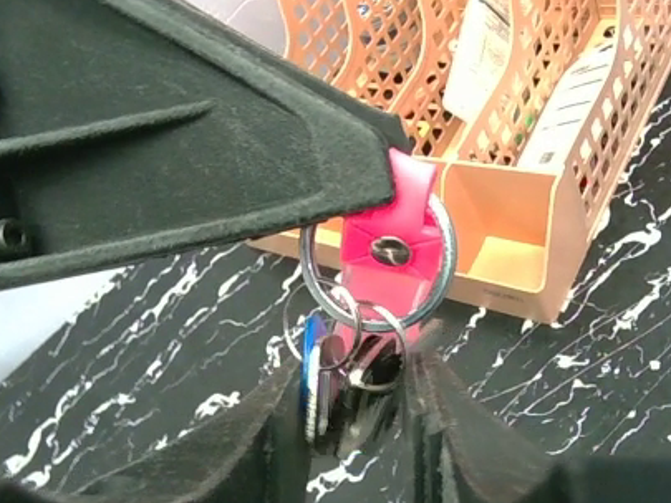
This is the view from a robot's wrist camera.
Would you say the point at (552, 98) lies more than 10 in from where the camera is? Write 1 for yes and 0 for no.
1

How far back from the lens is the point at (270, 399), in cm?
About 10.8 cm

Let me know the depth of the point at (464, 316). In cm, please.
About 48.0 cm

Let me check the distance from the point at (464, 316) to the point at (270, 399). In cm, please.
About 38.8 cm

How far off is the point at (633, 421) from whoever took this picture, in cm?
About 37.5 cm

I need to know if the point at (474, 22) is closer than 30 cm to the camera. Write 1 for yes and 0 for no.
0

